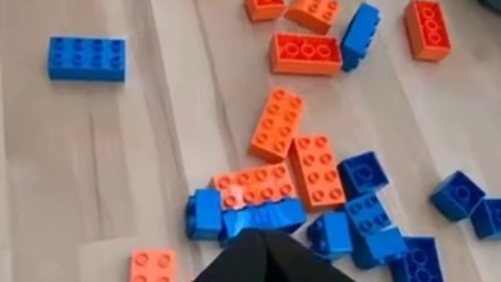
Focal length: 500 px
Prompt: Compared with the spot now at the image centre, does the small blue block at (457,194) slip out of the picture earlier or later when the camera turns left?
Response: earlier

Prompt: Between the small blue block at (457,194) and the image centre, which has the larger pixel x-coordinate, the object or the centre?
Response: the object

